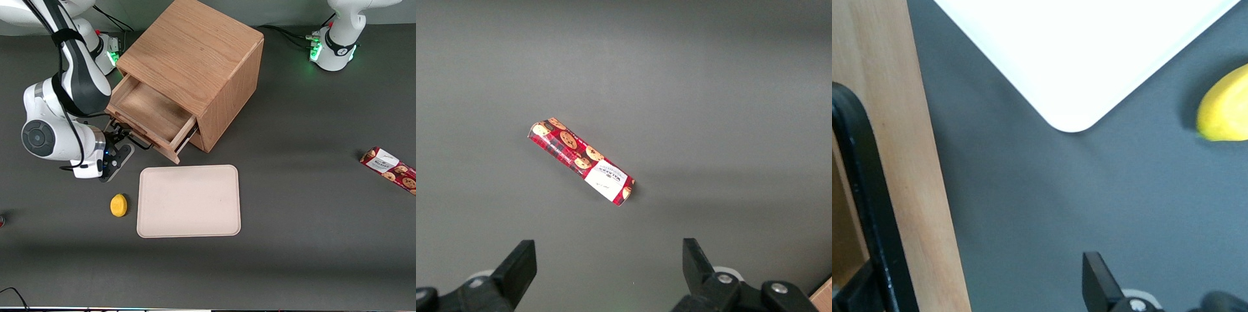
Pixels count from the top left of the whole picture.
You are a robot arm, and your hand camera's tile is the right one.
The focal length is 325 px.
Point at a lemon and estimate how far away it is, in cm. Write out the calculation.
Pixel: (1235, 101)
Endpoints: (1232, 71), (1232, 140)
Apparent span = 140 - 71 = 69 px
Physical span ≈ 6.0 cm
Depth = focal length × physical span / apparent span = 325 × 6.0 / 69 = 28.3 cm
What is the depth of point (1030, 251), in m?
0.42
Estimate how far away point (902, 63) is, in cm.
20.7
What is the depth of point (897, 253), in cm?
12.4
